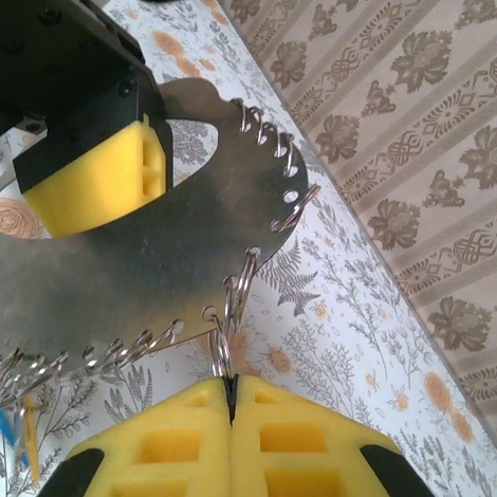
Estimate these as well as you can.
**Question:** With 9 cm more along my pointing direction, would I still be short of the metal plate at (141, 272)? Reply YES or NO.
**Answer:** NO.

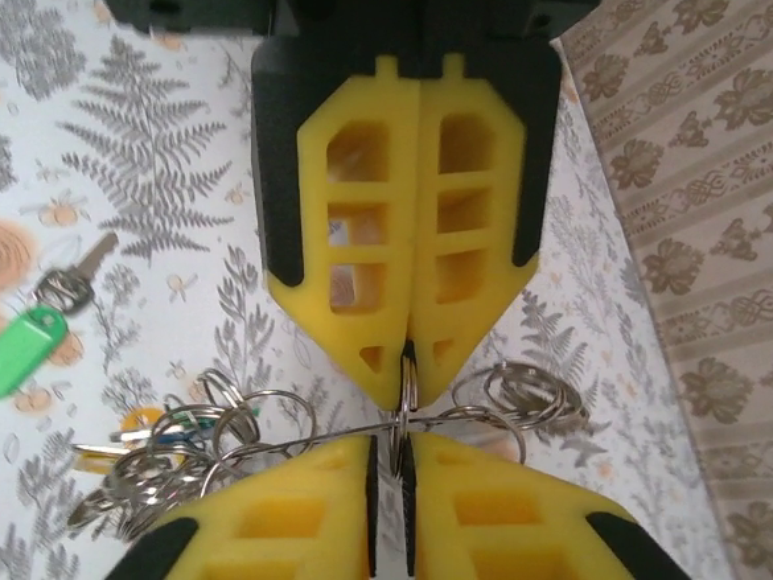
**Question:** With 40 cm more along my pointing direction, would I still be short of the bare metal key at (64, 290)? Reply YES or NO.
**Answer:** NO.

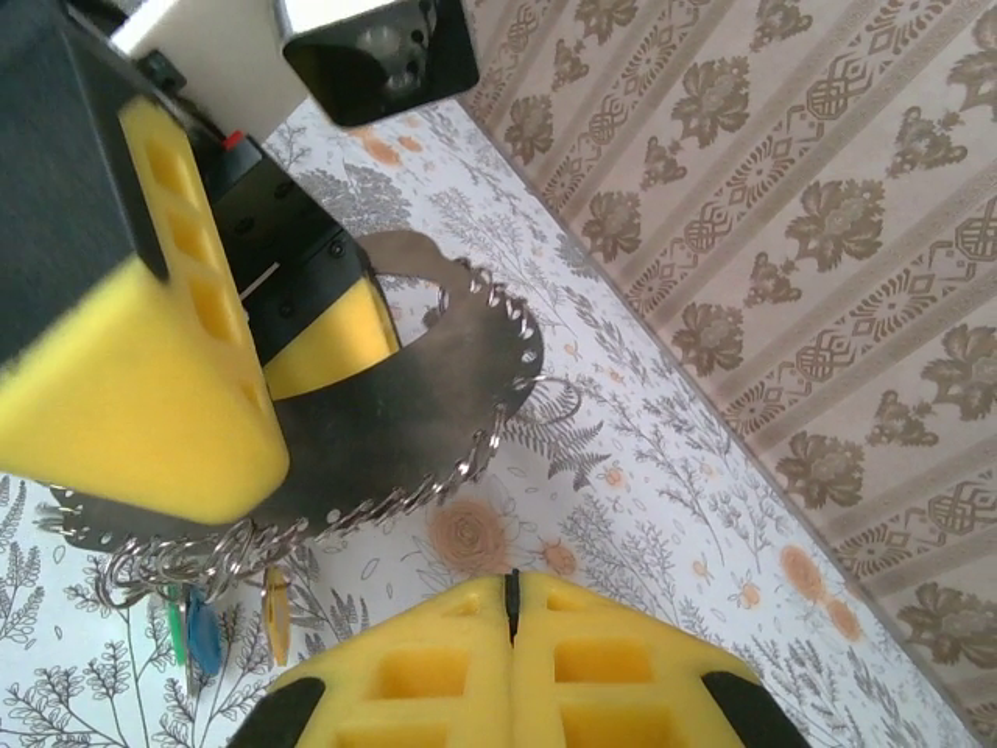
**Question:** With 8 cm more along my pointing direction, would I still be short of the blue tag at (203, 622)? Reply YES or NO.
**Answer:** YES.

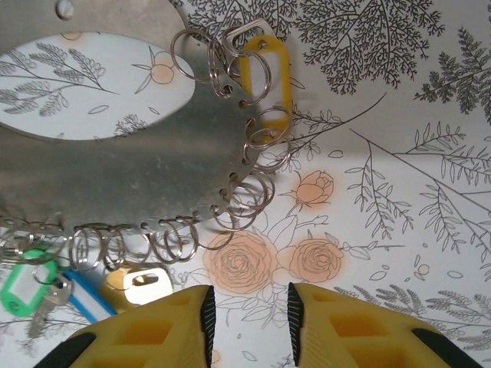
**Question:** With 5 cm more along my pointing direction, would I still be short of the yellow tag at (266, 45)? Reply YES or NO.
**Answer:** YES.

